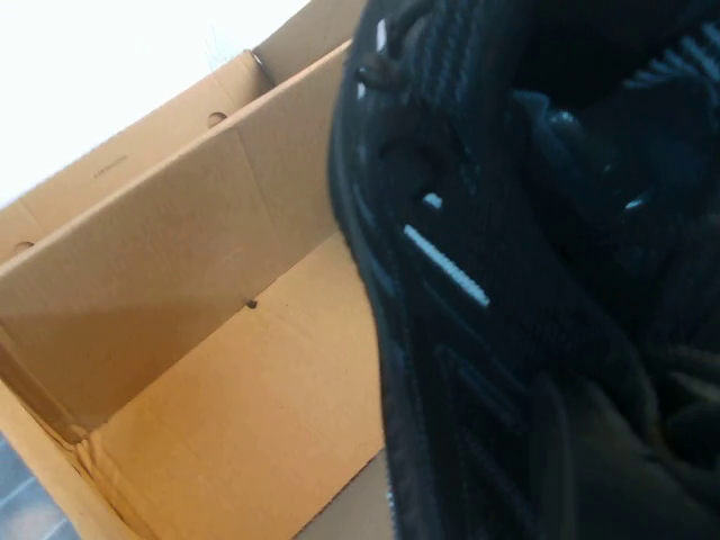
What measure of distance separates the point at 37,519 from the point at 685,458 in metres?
0.39

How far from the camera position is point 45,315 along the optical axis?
0.35 m

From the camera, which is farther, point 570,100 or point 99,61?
point 99,61

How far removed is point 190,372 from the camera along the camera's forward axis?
41.7cm

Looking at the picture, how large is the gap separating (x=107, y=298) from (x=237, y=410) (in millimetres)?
95

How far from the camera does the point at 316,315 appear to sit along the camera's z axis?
1.412ft

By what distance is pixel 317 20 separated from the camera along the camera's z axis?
506mm

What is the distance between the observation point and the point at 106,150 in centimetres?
53.8

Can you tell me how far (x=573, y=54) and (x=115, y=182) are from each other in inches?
19.64

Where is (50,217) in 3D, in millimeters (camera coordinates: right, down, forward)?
(-234, -52, 525)

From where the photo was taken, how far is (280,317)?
43.5 cm

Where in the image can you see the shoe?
[473,225]

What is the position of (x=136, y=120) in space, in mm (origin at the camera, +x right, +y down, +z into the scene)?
(-174, -131, 546)

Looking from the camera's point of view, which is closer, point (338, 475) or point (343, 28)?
point (338, 475)

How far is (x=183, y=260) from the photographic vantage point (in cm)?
40.0

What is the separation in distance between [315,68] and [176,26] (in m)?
0.18

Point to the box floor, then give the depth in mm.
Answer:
(226, 360), 418 mm

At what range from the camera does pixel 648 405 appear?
0.337ft

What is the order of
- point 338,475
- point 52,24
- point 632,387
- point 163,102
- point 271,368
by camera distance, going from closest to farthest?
point 632,387
point 338,475
point 271,368
point 52,24
point 163,102
